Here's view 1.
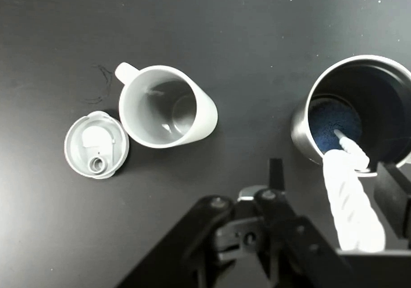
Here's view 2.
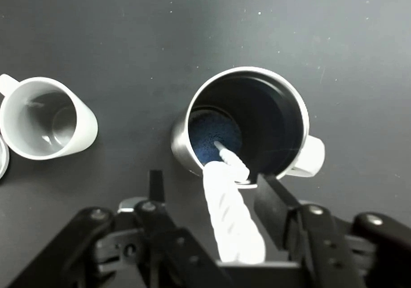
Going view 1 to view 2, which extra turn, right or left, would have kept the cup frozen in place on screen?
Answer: Left
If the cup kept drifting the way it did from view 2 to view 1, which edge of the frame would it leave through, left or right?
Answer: Right
